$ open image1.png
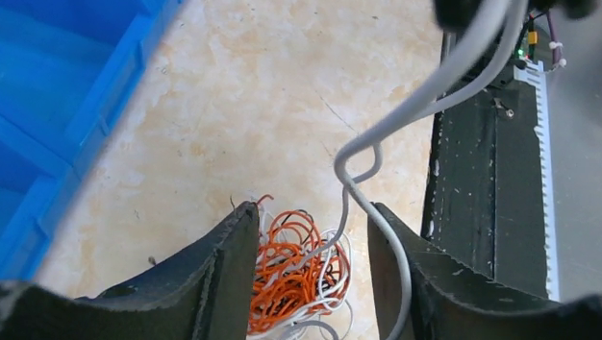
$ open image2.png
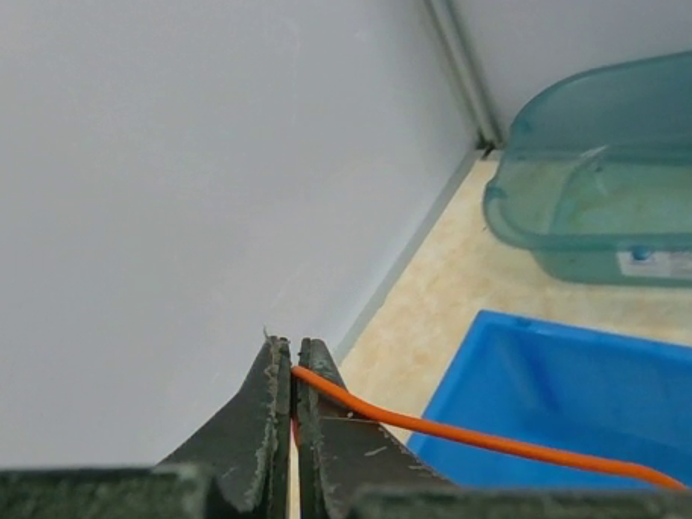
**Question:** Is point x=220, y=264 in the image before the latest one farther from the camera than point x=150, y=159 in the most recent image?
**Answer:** No

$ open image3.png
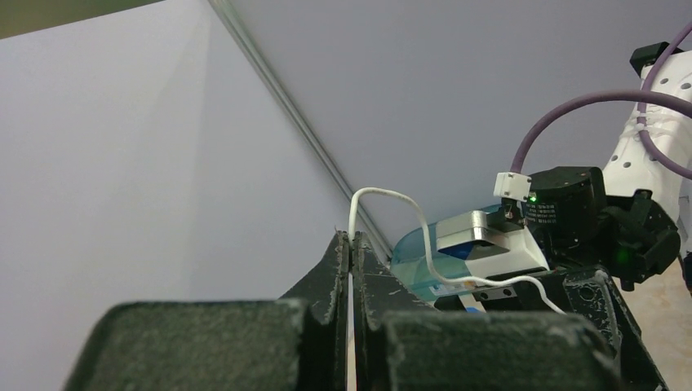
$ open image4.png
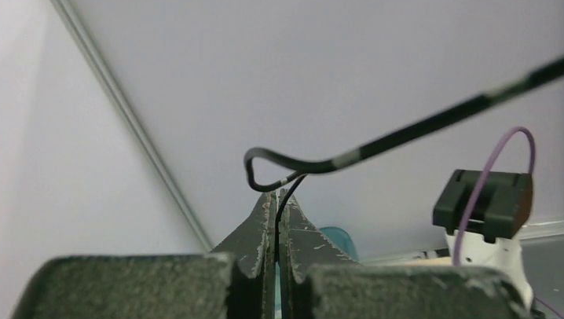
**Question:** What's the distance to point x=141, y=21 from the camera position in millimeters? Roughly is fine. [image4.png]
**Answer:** 801

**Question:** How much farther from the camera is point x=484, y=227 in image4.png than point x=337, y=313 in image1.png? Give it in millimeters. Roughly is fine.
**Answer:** 93

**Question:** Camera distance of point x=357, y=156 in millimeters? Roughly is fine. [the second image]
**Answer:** 706

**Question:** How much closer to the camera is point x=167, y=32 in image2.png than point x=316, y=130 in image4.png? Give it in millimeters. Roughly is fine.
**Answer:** 329

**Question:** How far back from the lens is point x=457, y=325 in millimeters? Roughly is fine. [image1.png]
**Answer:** 57

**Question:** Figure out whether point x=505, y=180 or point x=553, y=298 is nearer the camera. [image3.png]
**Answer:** point x=553, y=298

